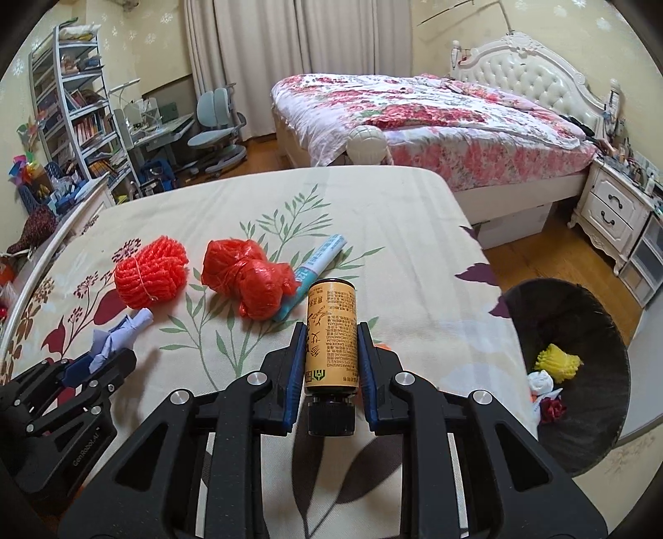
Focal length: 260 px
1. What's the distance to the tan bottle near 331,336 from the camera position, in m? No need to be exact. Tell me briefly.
The tan bottle near 331,336 sits 0.10 m from the camera.
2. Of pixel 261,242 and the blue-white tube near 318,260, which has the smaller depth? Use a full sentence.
Between pixel 261,242 and the blue-white tube near 318,260, the one that comes first in depth is the blue-white tube near 318,260.
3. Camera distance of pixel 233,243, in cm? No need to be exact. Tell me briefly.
The range from the camera to pixel 233,243 is 19 cm.
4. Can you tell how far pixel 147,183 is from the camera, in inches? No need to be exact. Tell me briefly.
Pixel 147,183 is at a depth of 55 in.
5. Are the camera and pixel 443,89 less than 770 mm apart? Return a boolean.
false
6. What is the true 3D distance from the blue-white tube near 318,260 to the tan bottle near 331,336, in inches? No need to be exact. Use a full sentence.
The distance separating the blue-white tube near 318,260 and the tan bottle near 331,336 is roughly 4 in.
